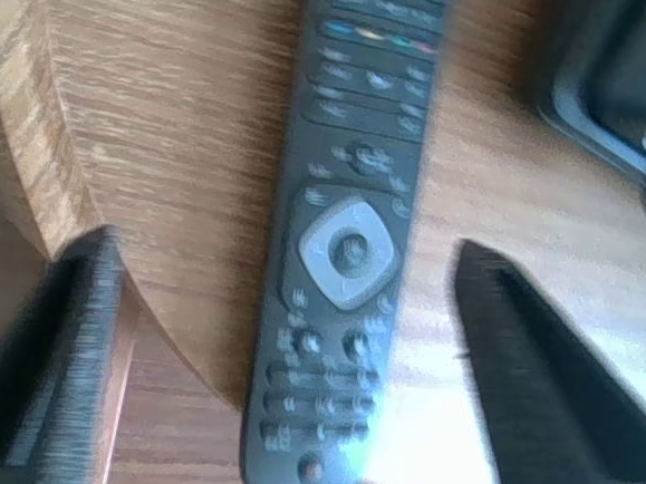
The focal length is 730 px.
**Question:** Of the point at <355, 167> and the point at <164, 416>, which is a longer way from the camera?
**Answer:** The point at <164, 416>

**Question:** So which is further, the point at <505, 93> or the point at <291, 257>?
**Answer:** The point at <505, 93>

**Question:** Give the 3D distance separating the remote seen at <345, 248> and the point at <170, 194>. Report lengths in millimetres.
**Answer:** 58 mm

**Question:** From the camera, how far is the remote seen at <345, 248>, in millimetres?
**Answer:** 226 mm

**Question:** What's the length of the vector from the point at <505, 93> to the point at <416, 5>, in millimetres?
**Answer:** 63 mm

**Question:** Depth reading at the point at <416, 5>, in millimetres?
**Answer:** 231 mm

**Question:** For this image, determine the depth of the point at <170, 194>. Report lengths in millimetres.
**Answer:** 228 mm

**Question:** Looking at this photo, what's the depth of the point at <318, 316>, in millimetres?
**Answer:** 225 mm

